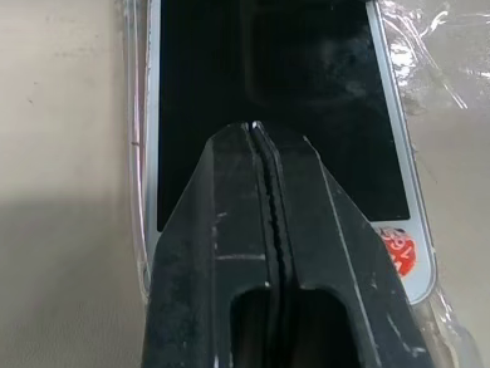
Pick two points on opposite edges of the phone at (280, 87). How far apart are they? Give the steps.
Physical size ≈ 5.7 cm
Endpoints: (146, 84), (396, 90)
Size in the image = √((396 - 146)² + (90 - 84)²) = 250 px
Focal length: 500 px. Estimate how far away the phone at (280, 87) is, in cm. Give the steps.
Depth = focal length · physical size / size in the image = 500 · 5.7 / 250 = 11.4 cm
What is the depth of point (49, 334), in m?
0.09
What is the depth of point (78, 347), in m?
0.09
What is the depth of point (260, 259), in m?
0.06
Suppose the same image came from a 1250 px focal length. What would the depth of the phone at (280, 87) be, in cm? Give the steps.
Depth = focal length · physical size / size in the image = 1250 · 5.7 / 250 = 28.5 cm
